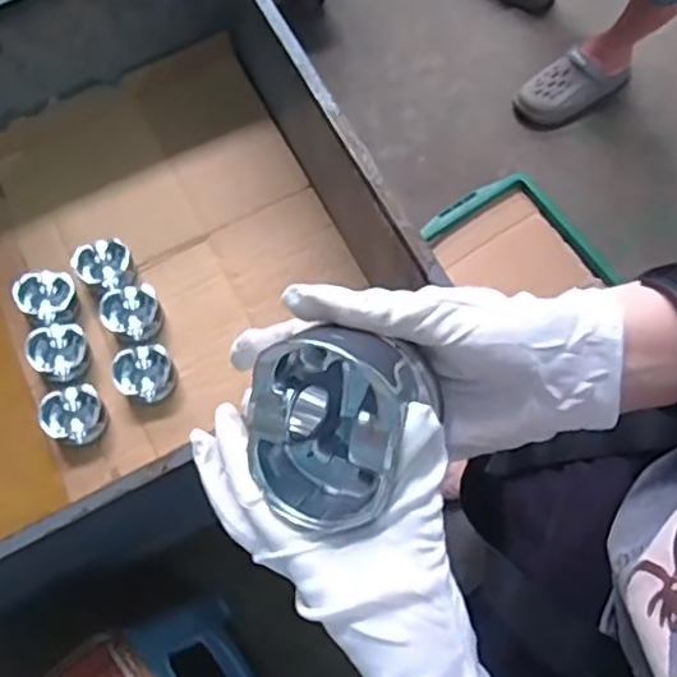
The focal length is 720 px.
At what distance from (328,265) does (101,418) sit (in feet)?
1.43

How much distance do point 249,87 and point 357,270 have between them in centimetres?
37.7

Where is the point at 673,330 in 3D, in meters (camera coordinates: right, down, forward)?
(0.151, -0.004, 0.323)

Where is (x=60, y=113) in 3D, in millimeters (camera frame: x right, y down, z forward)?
(-469, -381, 1210)

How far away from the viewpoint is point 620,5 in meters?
1.69

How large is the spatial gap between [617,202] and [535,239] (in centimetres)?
21.4

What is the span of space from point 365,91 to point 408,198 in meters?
0.32

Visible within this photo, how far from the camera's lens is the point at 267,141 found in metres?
1.23

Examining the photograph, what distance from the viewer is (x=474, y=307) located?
0.31 m

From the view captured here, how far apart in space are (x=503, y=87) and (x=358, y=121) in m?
0.38

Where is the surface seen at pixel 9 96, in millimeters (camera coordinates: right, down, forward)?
(-515, -379, 1123)

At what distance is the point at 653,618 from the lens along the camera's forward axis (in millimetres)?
284

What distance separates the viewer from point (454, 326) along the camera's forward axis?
307 millimetres

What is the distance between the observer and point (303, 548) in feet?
1.04

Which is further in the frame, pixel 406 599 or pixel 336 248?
pixel 336 248

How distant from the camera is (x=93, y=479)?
3.395ft

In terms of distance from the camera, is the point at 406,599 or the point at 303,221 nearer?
the point at 406,599

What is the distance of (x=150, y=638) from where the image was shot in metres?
1.01

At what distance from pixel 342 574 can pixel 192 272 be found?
90.1 cm

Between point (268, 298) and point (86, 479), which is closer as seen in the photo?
point (86, 479)

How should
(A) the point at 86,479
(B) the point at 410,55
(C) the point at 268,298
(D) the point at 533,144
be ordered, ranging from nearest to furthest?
1. (A) the point at 86,479
2. (C) the point at 268,298
3. (D) the point at 533,144
4. (B) the point at 410,55

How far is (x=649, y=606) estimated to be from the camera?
0.29 m

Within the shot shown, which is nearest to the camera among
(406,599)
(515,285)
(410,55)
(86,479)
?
(406,599)
